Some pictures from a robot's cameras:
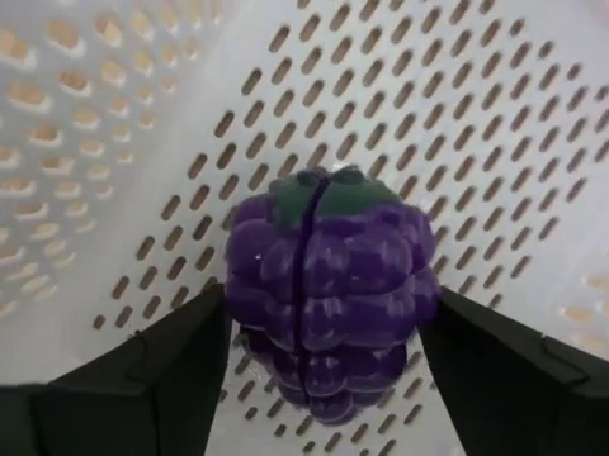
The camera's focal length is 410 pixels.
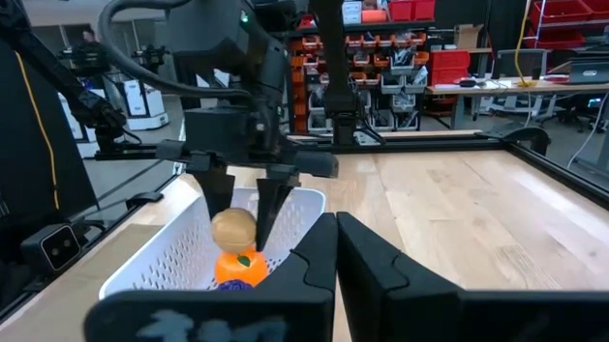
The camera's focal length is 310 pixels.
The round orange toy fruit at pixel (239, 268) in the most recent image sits 0.297 m from the camera.
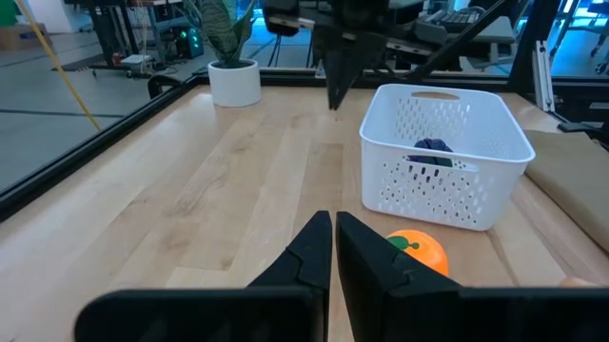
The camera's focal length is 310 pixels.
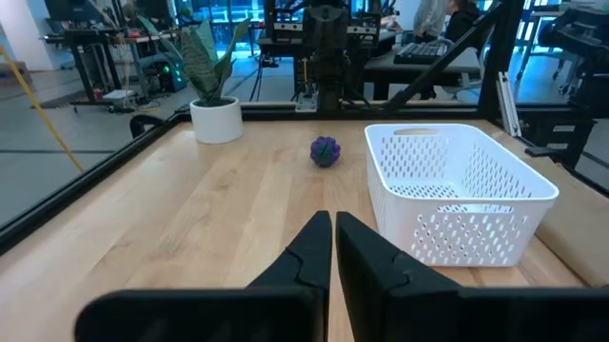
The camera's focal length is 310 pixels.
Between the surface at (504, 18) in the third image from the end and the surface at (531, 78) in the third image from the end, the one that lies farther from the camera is the surface at (504, 18) in the third image from the end.
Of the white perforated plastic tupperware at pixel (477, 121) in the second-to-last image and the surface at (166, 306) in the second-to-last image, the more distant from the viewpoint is the white perforated plastic tupperware at pixel (477, 121) in the second-to-last image.
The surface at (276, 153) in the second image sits 0.302 m from the camera.
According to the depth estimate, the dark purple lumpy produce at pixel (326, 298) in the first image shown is 0.079 m from the camera.
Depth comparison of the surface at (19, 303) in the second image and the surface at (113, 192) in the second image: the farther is the surface at (113, 192) in the second image.
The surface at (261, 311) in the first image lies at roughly 0.083 m from the camera.
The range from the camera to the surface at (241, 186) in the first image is 0.118 m.
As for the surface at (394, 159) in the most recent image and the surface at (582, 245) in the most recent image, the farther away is the surface at (394, 159) in the most recent image.
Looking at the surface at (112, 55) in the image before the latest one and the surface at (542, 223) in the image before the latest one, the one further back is the surface at (112, 55) in the image before the latest one.
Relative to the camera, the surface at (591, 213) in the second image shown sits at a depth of 0.429 m.
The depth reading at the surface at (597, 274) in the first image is 0.133 m.
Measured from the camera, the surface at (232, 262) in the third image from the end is 0.301 m away.
